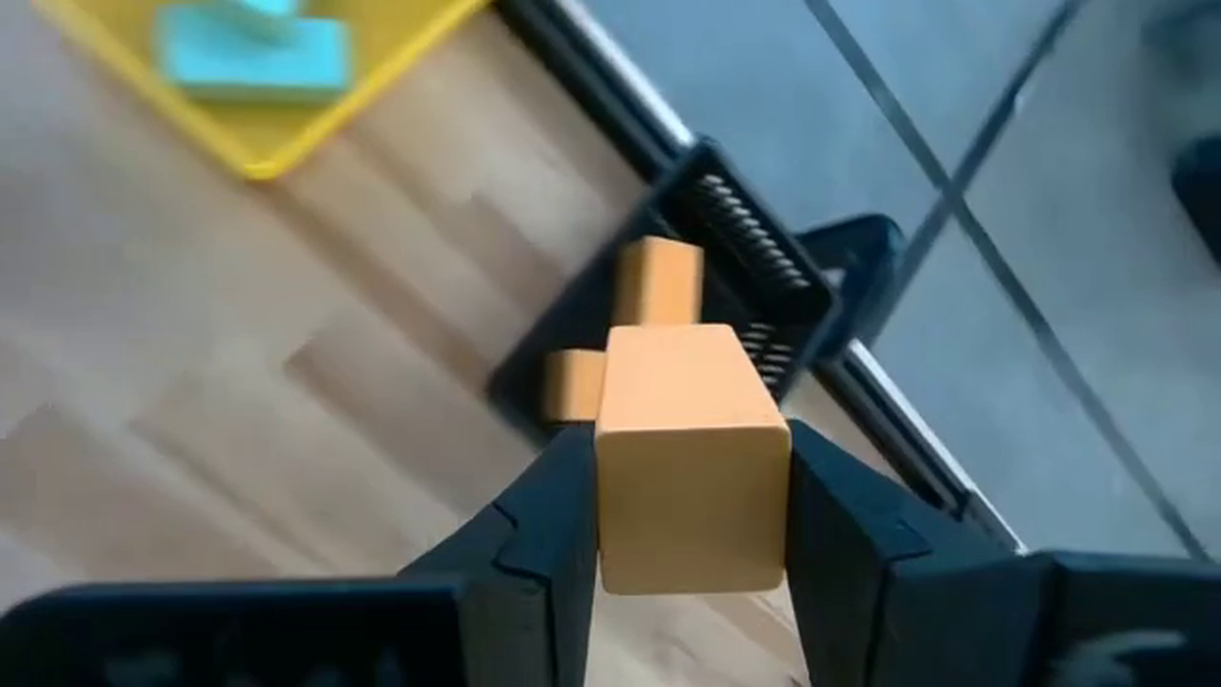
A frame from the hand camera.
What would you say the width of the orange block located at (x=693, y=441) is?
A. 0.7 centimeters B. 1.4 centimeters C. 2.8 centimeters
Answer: C.
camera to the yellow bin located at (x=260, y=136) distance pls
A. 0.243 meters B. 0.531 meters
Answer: A.
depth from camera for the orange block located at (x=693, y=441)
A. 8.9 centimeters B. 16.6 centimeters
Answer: A.
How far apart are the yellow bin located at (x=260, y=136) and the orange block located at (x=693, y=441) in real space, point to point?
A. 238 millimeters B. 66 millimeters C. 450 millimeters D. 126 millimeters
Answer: A.
